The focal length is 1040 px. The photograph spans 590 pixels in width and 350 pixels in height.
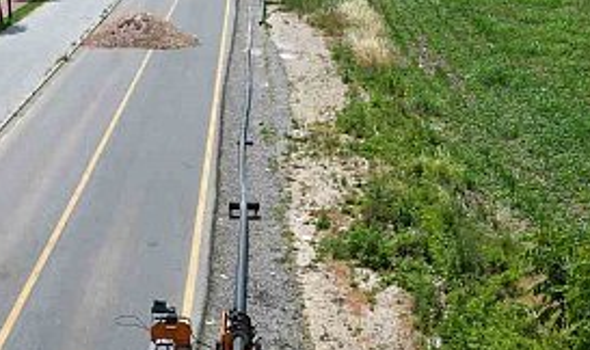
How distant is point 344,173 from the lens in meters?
22.9

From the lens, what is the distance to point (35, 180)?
74.5ft

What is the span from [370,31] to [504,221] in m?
19.4

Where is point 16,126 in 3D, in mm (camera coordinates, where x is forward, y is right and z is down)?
(27205, -7357, -1284)

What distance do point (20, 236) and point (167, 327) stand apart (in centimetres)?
618

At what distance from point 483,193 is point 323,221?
388 centimetres

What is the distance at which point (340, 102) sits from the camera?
29134 millimetres

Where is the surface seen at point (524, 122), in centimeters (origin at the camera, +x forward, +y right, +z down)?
(2680, 588, -136)

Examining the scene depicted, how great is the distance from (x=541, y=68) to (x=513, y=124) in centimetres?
750

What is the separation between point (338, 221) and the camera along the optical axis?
789 inches

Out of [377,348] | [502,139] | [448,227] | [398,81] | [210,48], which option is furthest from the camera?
[210,48]

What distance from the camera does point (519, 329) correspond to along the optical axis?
15428 millimetres

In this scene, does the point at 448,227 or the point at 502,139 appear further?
the point at 502,139

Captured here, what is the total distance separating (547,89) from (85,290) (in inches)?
687

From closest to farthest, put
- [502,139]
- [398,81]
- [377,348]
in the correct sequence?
1. [377,348]
2. [502,139]
3. [398,81]

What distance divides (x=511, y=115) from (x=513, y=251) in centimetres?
1004

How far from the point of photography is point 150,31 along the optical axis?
39.0 m

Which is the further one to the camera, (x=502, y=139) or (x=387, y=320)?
(x=502, y=139)

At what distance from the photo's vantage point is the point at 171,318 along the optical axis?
47.5 feet

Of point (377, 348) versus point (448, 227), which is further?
point (448, 227)

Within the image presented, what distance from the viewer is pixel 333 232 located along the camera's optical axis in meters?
19.5

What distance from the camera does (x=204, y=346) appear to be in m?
15.2

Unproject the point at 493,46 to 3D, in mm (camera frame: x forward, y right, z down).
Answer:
(37152, 7078, -4585)
